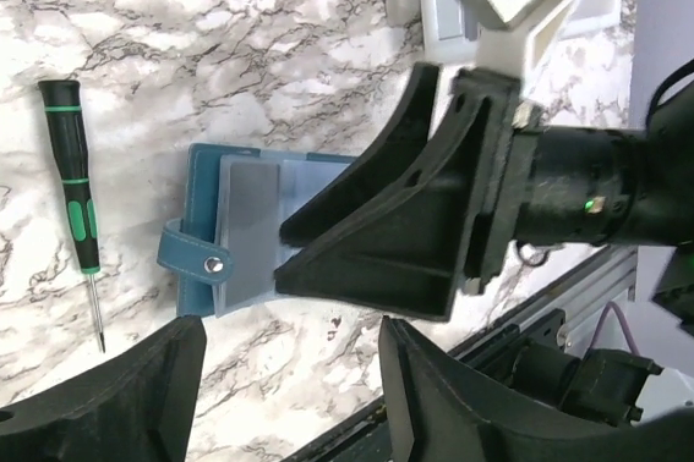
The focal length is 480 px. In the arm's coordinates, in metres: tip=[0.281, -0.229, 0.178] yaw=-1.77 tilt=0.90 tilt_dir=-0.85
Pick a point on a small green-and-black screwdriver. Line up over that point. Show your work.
Small green-and-black screwdriver: at (59, 93)
Where the gripper would land: (129, 254)
Offset right in the picture ≈ -0.033 m
Offset up in the picture ≈ 0.084 m
Picture right, in the arm's axes = (cos(yaw), sin(yaw)) = (cos(-1.77), sin(-1.77)) = (-0.198, -0.980)
Picture up, in the arm's axes = (-sin(yaw), cos(yaw)) = (0.980, -0.198)
Move = offset right × picture right + offset up × picture up = -0.033 × (-0.198, -0.980) + 0.084 × (0.980, -0.198) = (0.089, 0.016) m
New position = tip + move = (0.281, -0.229) + (0.089, 0.016) = (0.370, -0.213) m
Distance to move = √(0.089² + 0.016²) = 0.090 m
Lined up before moving (within 0.02 m)? 0.090 ≥ 0.02, so no
